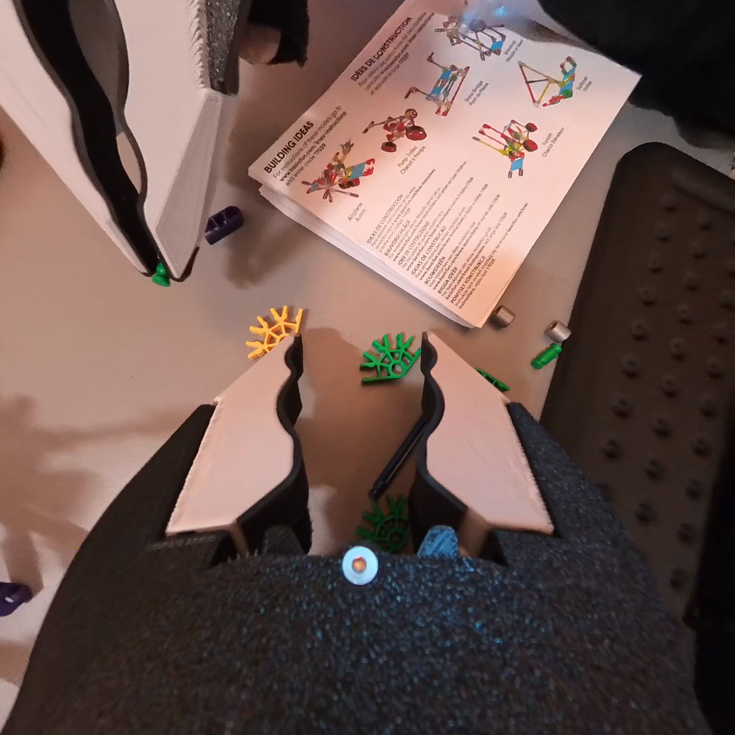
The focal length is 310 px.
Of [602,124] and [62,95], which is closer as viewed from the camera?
[62,95]

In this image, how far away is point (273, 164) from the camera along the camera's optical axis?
6.46 inches

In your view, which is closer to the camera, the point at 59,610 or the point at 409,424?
the point at 59,610

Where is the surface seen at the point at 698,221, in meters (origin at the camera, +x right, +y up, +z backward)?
(0.194, 0.086, -0.181)

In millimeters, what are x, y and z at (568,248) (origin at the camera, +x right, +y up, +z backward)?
(124, 74, -190)

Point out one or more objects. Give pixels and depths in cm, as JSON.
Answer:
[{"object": "black studded mat", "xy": [656, 358], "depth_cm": 16.2}, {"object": "printed instruction booklet", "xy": [437, 159], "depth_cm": 17.3}, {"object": "green fan-shaped connector", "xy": [389, 360], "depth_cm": 16.1}, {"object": "loose green rod", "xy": [547, 356], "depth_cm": 17.0}, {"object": "dark blue rod", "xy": [397, 461], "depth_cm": 15.1}, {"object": "purple clip", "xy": [222, 222], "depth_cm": 16.4}]

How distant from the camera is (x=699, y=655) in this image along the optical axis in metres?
0.140

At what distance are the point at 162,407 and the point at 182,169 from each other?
106 millimetres

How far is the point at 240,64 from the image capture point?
0.603 feet

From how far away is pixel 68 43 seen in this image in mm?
81

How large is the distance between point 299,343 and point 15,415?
13.3cm

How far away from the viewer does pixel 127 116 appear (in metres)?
0.082

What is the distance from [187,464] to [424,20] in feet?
0.925

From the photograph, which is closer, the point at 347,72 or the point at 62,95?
the point at 62,95

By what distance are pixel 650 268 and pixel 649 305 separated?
0.022 metres

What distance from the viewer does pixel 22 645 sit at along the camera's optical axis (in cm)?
12.5

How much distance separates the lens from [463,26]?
7.64 inches

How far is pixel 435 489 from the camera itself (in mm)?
69
